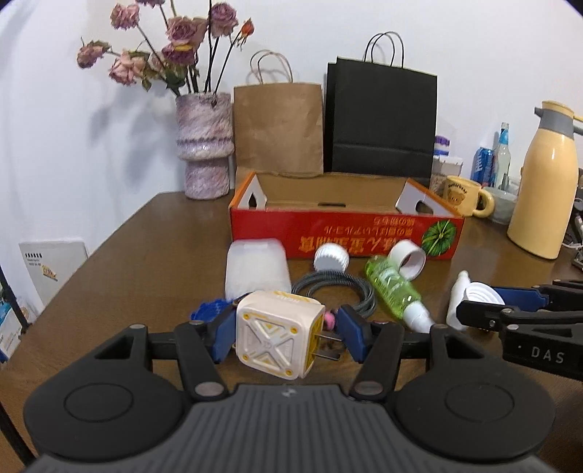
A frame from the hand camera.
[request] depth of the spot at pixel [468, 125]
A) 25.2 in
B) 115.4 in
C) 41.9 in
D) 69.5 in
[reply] A
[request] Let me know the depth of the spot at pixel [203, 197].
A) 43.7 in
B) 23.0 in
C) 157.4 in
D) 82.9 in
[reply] B
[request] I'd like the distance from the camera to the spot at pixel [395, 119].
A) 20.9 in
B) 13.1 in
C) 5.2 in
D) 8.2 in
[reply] A
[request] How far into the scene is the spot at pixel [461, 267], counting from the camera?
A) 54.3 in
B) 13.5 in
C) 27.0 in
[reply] B
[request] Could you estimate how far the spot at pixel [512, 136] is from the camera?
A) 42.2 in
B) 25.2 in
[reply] B
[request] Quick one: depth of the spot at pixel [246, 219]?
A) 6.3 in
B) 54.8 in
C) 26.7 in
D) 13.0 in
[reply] D
